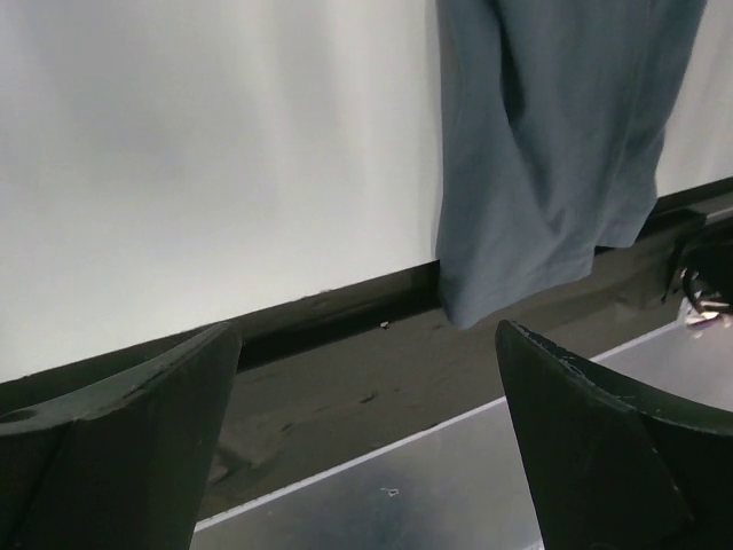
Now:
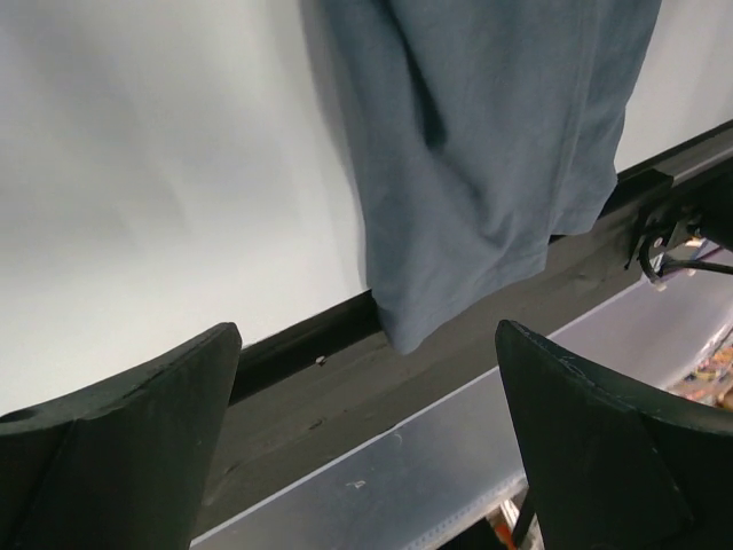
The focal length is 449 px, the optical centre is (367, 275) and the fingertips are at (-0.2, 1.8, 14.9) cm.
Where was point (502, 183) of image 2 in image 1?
[562, 169]
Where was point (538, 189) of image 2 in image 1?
[589, 189]
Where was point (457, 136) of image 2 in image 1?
[533, 110]
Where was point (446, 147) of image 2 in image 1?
[522, 121]
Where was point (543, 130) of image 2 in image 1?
[598, 127]
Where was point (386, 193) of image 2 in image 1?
[470, 152]
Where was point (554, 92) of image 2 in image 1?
[610, 93]
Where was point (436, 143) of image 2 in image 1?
[515, 115]
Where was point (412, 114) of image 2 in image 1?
[499, 82]
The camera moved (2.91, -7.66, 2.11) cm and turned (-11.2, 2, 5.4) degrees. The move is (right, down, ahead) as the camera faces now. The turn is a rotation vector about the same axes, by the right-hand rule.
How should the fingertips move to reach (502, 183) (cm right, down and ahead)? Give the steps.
Same point in image 1: (562, 169)
Lens distortion: small
Without the rotation = (562, 169) rotated by (11.2, -2, -5.4) degrees = (541, 54)
Shift in y = 54 - 183 = -129 px
Pixels from centre = 54 - 275 = -221 px
Depth = (focal length * move down - pixels from centre * move ahead) / shift = (449 * (-7.66) - (-221) * 2.11) / (-129) = (-3439.34 - (-466.31)) / (-129) = -2973.03 / (-129) = 23.0 cm
Right of the camera = (x - centre x) * depth / focal length = (502 - 367) * 23.0 / 449 = 6.9 cm
Down from the camera = (y - centre y) * depth / focal length = (183 - 275) * 23.0 / 449 = -4.7 cm
From the fingertips = (right, down, depth) - fingertips = (6.9, -4.7, 23.0) - (-0.2, 1.8, 14.9) = (7.1, -6.5, 8.1) cm
Between the fingers? no
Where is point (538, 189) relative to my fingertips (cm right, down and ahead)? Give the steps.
Same point in image 1: (589, 189)
Lens distortion: small
Without the rotation = (589, 189) rotated by (11.2, -2, -5.4) degrees = (569, 74)
Shift in y = 74 - 189 = -115 px
Pixels from centre = 74 - 275 = -201 px
Depth = (focal length * move down - pixels from centre * move ahead) / shift = (449 * (-7.66) - (-201) * 2.11) / (-115) = (-3439.34 - (-424.11)) / (-115) = -3015.23 / (-115) = 26.2 cm
Right of the camera = (x - centre x) * depth / focal length = (538 - 367) * 26.2 / 449 = 10.0 cm
Down from the camera = (y - centre y) * depth / focal length = (189 - 275) * 26.2 / 449 = -5.0 cm
From the fingertips = (right, down, depth) - fingertips = (10.0, -5.0, 26.2) - (-0.2, 1.8, 14.9) = (10.2, -6.8, 11.3) cm
Between the fingers? no
